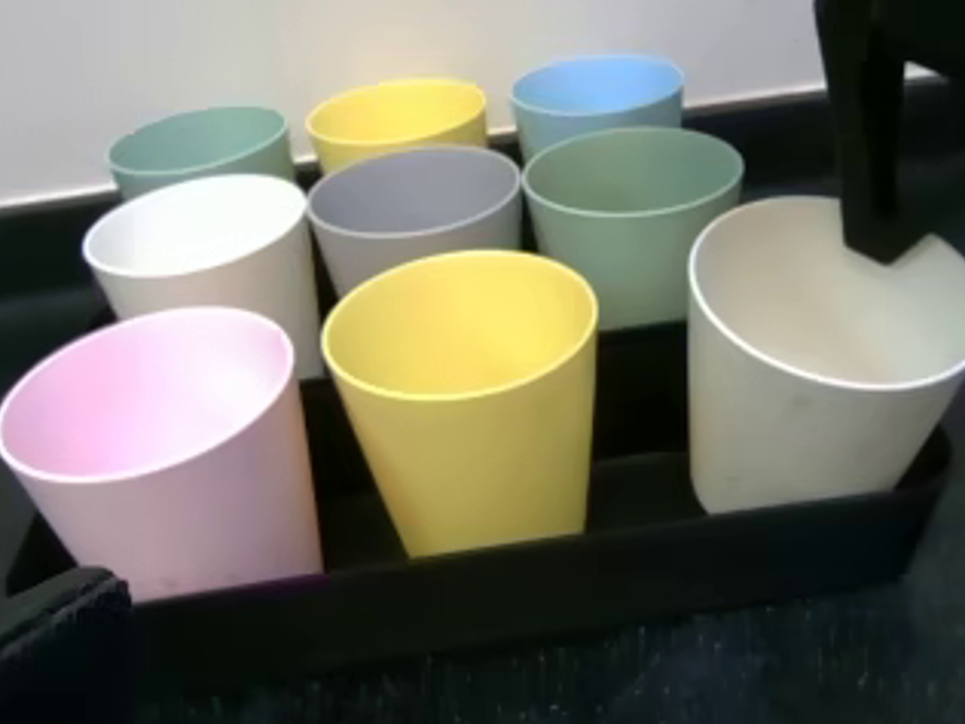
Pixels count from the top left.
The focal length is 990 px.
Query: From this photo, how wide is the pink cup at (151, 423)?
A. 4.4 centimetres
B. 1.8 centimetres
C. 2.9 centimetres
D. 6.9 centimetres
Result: D. 6.9 centimetres
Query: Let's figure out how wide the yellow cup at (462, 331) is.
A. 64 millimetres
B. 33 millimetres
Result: A. 64 millimetres
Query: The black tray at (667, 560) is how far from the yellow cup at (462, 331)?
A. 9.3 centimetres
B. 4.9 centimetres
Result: A. 9.3 centimetres
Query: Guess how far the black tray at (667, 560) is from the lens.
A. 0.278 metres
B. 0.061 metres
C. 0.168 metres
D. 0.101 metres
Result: A. 0.278 metres
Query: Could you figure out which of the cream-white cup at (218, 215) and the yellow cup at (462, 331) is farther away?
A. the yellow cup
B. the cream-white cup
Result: B. the cream-white cup
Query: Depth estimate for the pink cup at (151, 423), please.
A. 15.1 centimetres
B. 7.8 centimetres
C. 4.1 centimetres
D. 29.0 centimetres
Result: D. 29.0 centimetres
